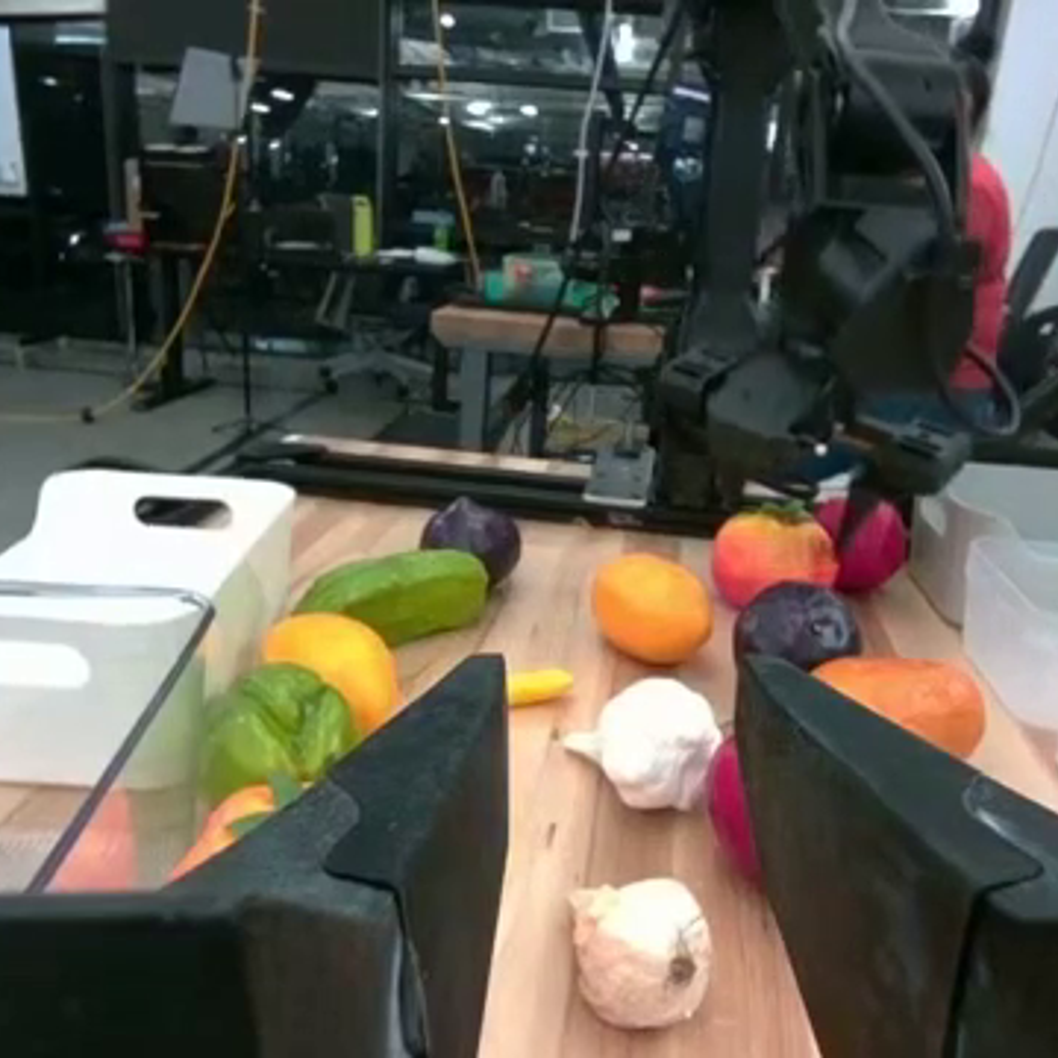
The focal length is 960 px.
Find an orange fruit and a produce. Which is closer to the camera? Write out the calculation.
Orange fruit: pixel (653, 606), depth ≈ 52.5 cm
Produce: pixel (639, 927), depth ≈ 29.7 cm
Compare the depths: 29.7 < 52.5
Closer to the camera: produce
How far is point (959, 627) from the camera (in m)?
0.62
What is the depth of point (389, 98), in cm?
388.0
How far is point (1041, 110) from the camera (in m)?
3.74
